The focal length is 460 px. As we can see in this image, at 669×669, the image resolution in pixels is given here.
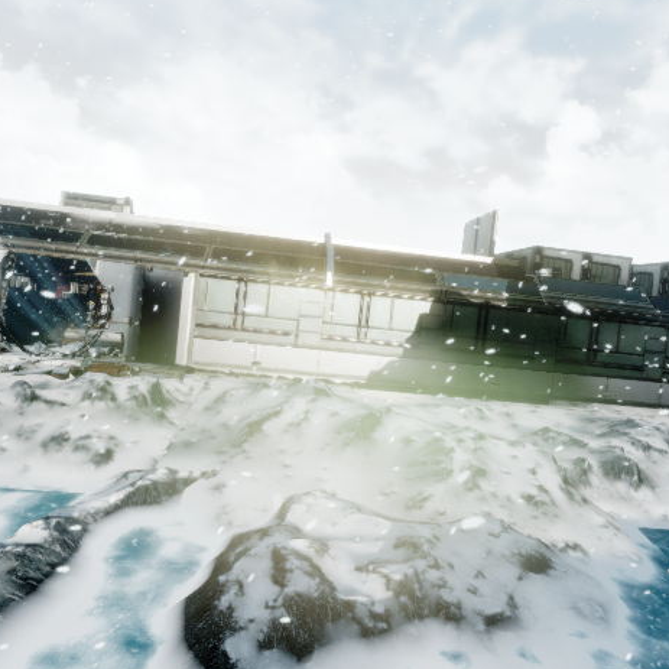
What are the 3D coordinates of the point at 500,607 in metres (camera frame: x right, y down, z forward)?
(1.95, 3.19, 5.53)

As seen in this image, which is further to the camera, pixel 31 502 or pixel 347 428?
pixel 347 428

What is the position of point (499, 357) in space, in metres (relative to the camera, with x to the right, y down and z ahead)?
(5.00, 0.69, 14.01)

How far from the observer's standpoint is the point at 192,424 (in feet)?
33.7

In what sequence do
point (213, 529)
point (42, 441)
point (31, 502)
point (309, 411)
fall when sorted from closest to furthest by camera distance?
point (213, 529), point (31, 502), point (42, 441), point (309, 411)

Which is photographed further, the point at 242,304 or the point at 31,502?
the point at 242,304

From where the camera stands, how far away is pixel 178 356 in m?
13.4

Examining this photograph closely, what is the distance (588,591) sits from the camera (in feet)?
20.3

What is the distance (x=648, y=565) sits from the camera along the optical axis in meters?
7.26

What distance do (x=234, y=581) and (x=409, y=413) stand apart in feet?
22.8

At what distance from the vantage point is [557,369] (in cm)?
1420

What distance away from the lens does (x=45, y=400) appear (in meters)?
9.31

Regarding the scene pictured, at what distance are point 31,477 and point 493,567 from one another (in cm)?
737

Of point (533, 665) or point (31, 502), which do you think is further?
point (31, 502)

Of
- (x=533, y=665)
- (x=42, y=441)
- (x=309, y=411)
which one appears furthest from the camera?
(x=309, y=411)

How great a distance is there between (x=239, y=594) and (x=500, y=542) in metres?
3.96

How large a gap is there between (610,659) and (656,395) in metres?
11.8

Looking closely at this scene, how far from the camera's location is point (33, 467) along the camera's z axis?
7.99 metres

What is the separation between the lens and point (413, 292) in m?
14.0

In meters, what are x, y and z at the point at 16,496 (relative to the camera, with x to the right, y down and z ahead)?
(-4.96, 2.52, 7.37)

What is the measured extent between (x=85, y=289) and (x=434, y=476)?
18811mm

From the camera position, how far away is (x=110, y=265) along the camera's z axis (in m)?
12.3

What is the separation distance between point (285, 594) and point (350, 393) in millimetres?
8144
